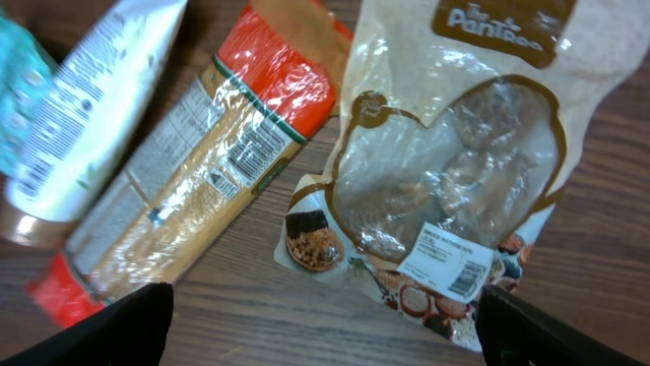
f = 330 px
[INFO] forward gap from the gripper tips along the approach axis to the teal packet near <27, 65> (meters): 0.177
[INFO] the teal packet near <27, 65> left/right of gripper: left
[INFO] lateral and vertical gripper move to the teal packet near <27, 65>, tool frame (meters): left: 0.214 / up: 0.049
